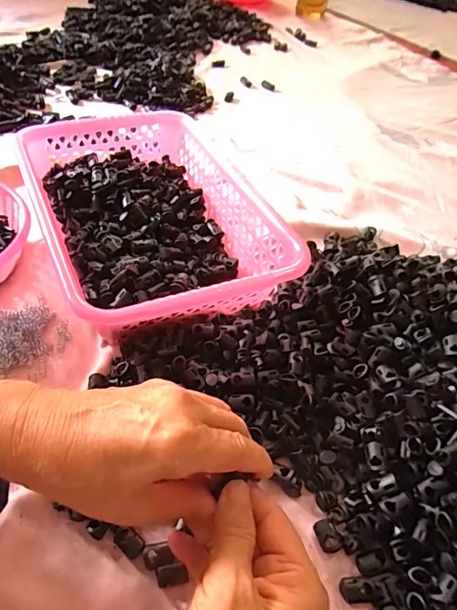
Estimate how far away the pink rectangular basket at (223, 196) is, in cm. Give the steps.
Edges: (65, 298), (307, 246)
Physical size ≈ 26.0 cm
Apparent size = √((307 − 65)² + (298 − 246)²) = 248 px
Focal length ≈ 430 px
Distance from the camera = focal length × physical size ÷ apparent size = 430 × 26.0 ÷ 248 = 45.1 cm
